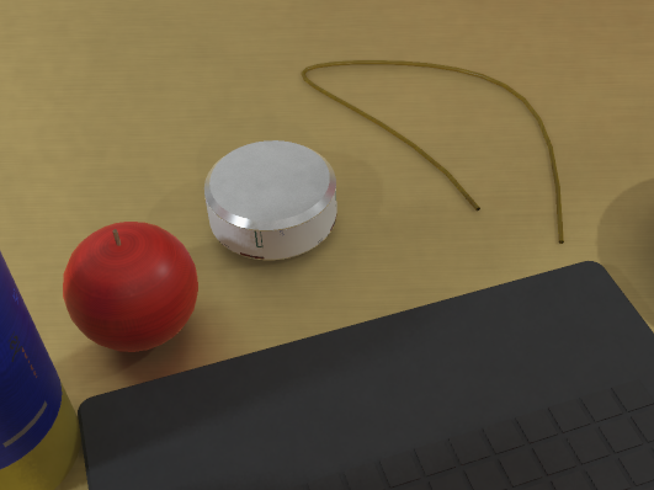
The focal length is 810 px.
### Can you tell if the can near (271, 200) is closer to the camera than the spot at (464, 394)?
No

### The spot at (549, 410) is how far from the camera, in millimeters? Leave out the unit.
425

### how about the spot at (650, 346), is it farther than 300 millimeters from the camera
Yes

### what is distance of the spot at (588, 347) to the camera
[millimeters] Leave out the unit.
453

